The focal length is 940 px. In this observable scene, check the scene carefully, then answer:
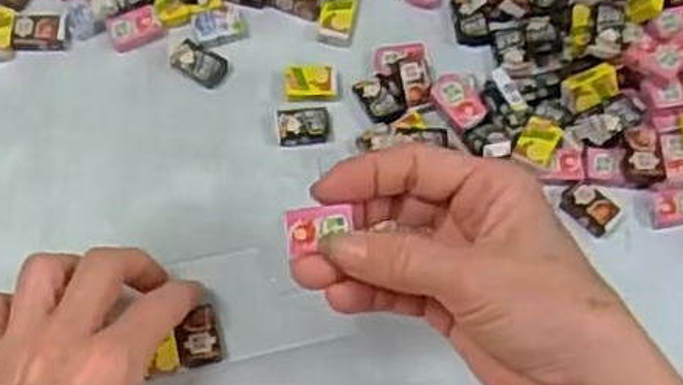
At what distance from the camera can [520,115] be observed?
466mm

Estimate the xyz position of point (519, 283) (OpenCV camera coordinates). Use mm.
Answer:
(60, 31, 322)

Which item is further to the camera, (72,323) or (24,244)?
(24,244)

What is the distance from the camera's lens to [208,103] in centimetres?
47.2

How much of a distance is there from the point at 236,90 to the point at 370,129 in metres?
0.07

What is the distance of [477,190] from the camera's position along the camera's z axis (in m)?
0.35

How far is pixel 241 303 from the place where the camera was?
1.414 ft

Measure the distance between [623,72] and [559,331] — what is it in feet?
0.68

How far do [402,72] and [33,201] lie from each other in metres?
0.19

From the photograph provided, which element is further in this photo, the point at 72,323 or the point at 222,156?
the point at 222,156

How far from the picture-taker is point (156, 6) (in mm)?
481

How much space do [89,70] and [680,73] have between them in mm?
293

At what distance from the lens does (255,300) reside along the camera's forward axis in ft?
1.42

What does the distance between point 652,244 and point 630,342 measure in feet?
0.50

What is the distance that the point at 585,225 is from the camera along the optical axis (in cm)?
45.9

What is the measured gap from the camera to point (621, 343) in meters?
0.32

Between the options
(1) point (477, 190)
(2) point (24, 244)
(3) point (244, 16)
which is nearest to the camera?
(1) point (477, 190)

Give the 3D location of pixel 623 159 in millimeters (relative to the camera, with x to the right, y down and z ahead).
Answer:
(136, -16, 466)

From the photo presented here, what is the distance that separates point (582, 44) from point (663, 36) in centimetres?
3.8

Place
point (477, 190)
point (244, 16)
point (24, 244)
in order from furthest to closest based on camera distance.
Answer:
1. point (244, 16)
2. point (24, 244)
3. point (477, 190)

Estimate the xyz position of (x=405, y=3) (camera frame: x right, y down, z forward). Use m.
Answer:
(0.034, -0.100, 0.504)

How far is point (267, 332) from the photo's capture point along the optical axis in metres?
0.43

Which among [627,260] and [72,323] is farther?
[627,260]
